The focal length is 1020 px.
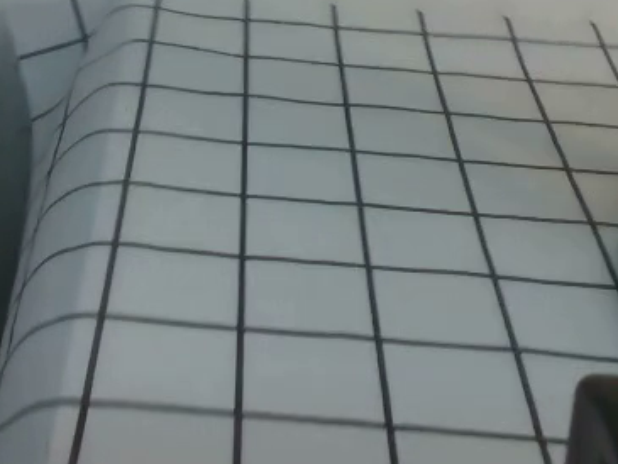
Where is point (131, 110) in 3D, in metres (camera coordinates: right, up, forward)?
(-0.084, 0.057, 0.479)

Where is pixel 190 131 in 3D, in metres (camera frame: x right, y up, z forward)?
(-0.055, 0.047, 0.468)

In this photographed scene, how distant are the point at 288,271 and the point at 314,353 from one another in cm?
4.4

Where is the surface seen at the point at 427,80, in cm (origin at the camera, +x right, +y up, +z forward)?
(6.1, 7.9, 53.1)

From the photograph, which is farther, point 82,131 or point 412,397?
point 82,131

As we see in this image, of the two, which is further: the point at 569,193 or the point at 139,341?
the point at 569,193

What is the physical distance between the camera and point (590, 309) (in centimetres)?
39.9

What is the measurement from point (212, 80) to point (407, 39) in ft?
0.398

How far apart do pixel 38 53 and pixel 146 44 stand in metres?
0.083

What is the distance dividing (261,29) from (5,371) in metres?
0.263

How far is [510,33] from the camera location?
0.582 metres

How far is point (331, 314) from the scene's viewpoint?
1.247ft

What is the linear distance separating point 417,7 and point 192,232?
0.243 meters

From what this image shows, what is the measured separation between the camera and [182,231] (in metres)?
0.409

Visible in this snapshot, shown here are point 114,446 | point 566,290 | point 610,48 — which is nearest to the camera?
point 114,446

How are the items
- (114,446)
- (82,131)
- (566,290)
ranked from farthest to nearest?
(82,131)
(566,290)
(114,446)

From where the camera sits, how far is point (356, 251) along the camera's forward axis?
0.411 metres

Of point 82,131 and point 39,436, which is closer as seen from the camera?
point 39,436

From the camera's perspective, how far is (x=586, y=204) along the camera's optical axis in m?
0.456

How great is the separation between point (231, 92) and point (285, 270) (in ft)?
0.445

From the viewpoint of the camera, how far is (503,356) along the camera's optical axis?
1.225 feet

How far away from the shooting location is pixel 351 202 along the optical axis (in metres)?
0.438

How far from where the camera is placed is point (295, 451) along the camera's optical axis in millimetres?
327
